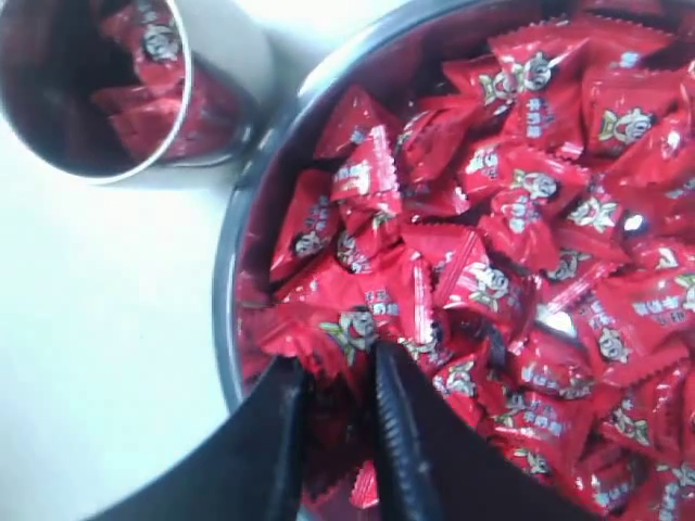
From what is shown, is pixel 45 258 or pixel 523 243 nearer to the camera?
pixel 523 243

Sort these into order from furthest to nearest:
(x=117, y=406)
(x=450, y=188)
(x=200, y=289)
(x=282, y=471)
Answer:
(x=117, y=406) > (x=200, y=289) > (x=450, y=188) > (x=282, y=471)

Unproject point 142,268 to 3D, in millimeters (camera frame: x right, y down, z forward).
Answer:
(-92, 14, 245)

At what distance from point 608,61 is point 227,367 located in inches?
6.43

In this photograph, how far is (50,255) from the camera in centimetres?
25.7

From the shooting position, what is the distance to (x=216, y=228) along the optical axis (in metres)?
0.233

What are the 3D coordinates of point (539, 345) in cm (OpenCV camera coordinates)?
(6.8, 3.8, 19.1)

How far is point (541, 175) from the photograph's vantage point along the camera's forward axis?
0.171 metres

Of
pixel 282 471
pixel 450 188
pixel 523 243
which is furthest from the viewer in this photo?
pixel 450 188

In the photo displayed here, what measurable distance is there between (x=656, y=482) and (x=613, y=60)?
5.61 inches

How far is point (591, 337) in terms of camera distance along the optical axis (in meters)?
0.182

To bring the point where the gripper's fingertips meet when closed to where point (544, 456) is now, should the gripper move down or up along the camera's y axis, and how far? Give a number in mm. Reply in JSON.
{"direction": "down", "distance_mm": 47}

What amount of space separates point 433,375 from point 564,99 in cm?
10.4

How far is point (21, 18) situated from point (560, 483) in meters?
0.234

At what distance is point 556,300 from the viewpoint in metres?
0.184

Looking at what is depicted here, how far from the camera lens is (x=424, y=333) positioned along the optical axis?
0.185 metres

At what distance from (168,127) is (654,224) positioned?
159 millimetres

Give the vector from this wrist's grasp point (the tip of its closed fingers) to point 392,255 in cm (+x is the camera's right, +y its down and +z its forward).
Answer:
(1.8, -2.5, 7.4)

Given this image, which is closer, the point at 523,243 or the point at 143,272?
the point at 523,243

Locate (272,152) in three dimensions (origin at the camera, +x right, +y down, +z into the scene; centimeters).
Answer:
(-2.5, -2.9, 18.1)

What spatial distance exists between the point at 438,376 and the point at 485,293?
0.123 ft

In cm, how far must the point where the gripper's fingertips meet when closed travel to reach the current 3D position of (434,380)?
8.5

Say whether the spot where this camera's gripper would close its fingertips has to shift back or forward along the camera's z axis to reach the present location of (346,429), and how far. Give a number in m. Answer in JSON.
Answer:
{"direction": "back", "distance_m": 0.021}

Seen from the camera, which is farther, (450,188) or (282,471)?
(450,188)

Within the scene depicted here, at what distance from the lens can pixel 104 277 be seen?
0.251 meters

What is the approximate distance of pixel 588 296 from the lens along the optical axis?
182mm

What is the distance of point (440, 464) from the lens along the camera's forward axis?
0.064 meters
